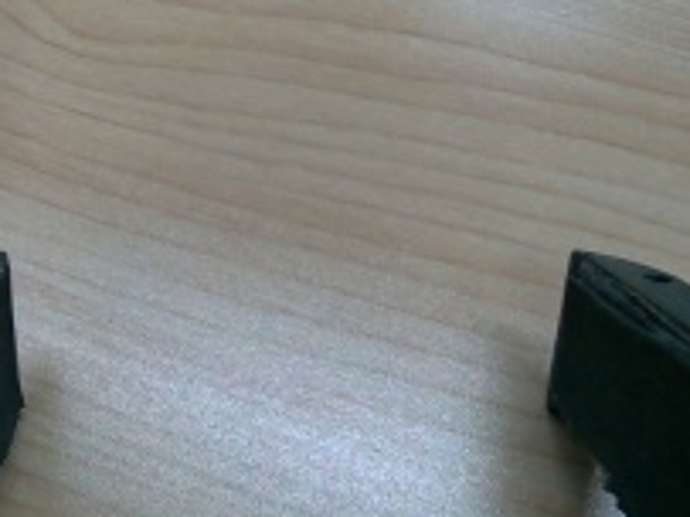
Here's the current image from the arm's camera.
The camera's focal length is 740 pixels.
Question: Along the viewing direction, how far away is the point at column 25, row 69? [inches]
Answer: ~5.1 inches

Question: Going by depth from the camera, is the point at column 616, row 355 the nearer one relative to the point at column 664, row 15?
Answer: yes

Question: Is the gap between the camera and the point at column 358, row 256 smaller than 3.7 inches?
Answer: no

Question: So how far away from us is the point at column 623, row 460 in this picture? [inches]
Answer: ~3.3 inches

Question: For the log: distance between the point at column 358, row 256 and the point at column 290, row 22? [inches]
Answer: ~2.0 inches

Question: Estimate the distance from the camera to the point at column 304, row 324. [inches]
Answer: ~4.4 inches

Question: How far apart are the point at column 616, row 355 and the point at column 25, row 69 in real space, point to point? [inches]
Answer: ~4.2 inches

Question: Check whether the distance from the camera to the point at column 290, row 22 exceeds 10 inches.
Answer: no

